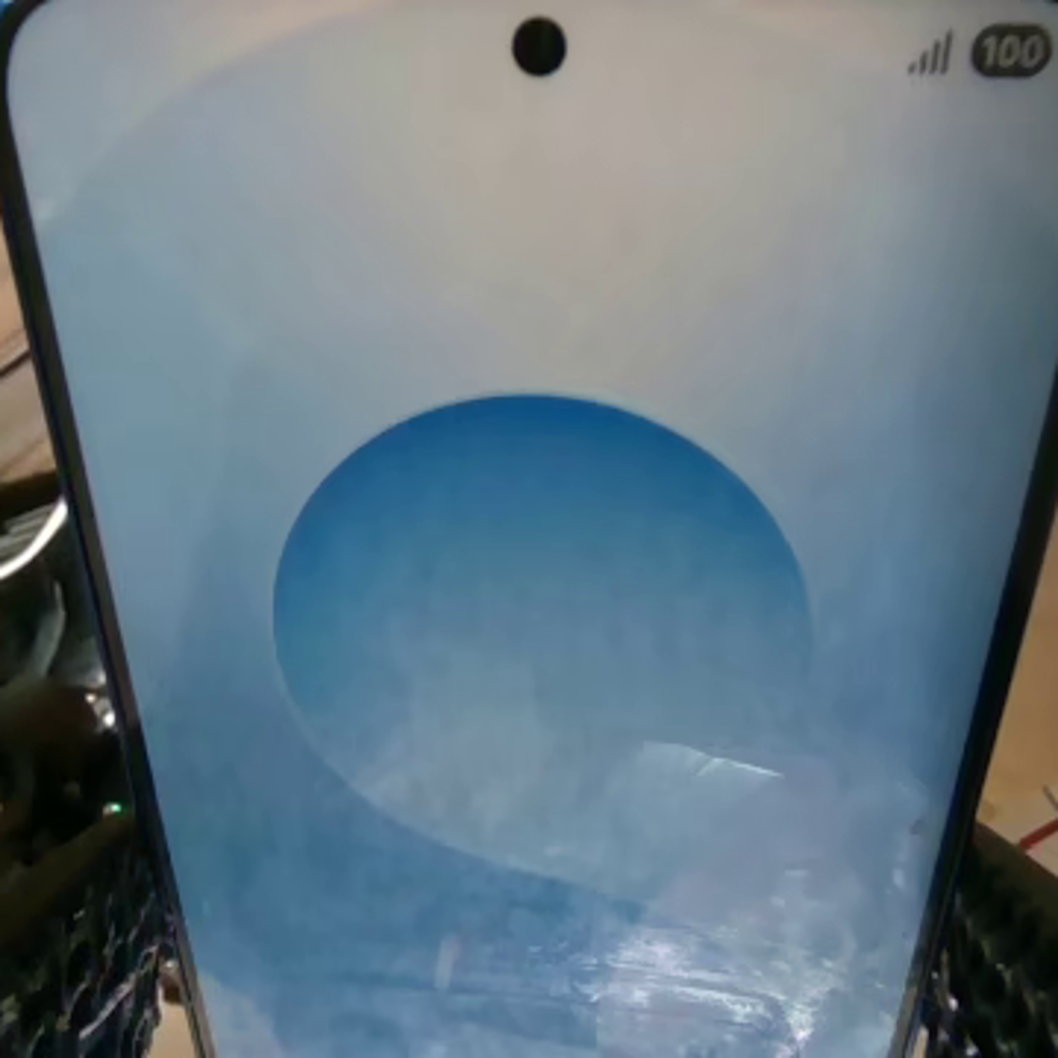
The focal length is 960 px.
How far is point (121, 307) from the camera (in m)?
0.068
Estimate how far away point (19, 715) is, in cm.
46.7
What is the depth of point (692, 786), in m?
0.082
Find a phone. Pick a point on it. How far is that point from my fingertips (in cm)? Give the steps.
Where the fingertips would meet: at (547, 868), depth ≈ 9.5 cm
Phone: at (565, 304), depth ≈ 6.7 cm
Forward = object depth - fingertip depth = 6.7 - 9.5 = -2.8 cm
Right of the fingertips ≈ 0.2 cm
Down from the fingertips ≈ -5.0 cm
Total distance = √(forward² + right² + down²) = √((-2.8)² + 0.2² + (-5.0)²) = 5.7 cm
